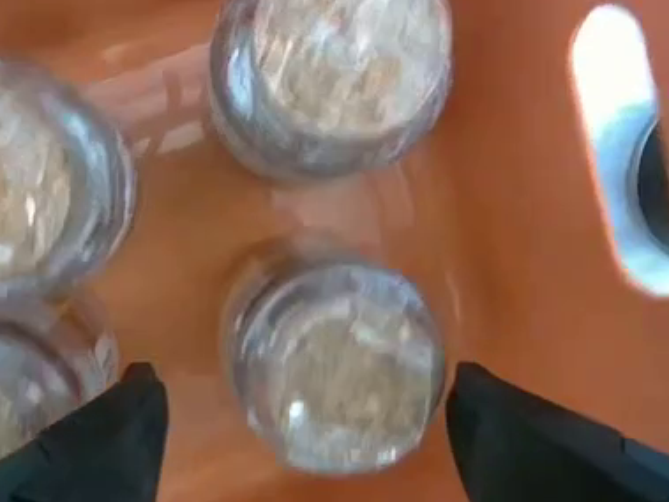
I'd like to know which is nearer the camera: the small grey-topped jar at (330, 334) or the orange bin at (481, 216).
[a] the orange bin [b] the small grey-topped jar
Answer: [b]
The small grey-topped jar at (330, 334) less wide than 0.08 m?
[a] Yes [b] No
Answer: [a]
Quick check: how far is the small grey-topped jar at (330, 334) from the orange bin at (481, 216)?
[a] 0.06 m [b] 0.02 m [c] 0.04 m
Answer: [a]
